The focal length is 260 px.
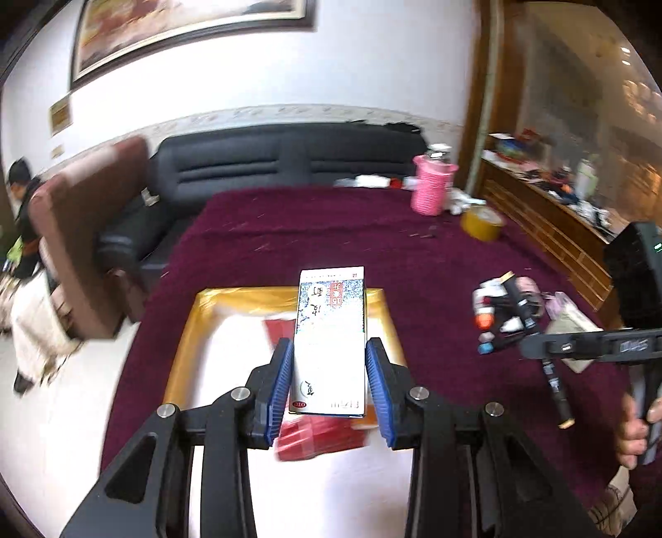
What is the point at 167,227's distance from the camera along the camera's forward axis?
117.5 centimetres

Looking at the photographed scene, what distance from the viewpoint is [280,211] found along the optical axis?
1.841 feet

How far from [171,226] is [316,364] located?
1448 millimetres

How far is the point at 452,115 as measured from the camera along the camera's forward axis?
151.6cm

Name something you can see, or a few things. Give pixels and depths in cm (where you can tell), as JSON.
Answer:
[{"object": "gold-rimmed tray", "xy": [186, 330], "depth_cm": 24.4}, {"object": "black marker", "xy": [555, 384]}, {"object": "white printed carton", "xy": [331, 335], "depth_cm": 11.5}, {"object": "red packet", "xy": [314, 438], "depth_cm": 19.0}, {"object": "pink woven container", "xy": [432, 186], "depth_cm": 55.3}]

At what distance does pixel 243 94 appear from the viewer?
48.80 inches

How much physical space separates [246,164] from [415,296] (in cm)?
131.0

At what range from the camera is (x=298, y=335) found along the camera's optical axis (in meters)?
0.119

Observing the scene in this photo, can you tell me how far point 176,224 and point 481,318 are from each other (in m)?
1.456

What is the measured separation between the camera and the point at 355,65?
122.7 cm

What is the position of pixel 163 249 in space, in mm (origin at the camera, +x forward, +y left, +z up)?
(1047, 815, 143)

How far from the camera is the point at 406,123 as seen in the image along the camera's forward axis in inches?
57.80

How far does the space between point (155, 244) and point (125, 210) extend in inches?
13.55

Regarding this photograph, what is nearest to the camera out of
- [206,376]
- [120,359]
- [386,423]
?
[386,423]

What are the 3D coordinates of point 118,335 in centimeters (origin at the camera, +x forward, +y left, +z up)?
(105.3, 121.6, -32.7)

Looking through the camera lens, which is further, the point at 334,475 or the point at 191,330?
the point at 191,330

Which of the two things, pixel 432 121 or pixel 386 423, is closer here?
pixel 386 423

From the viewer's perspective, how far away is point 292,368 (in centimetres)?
11.1
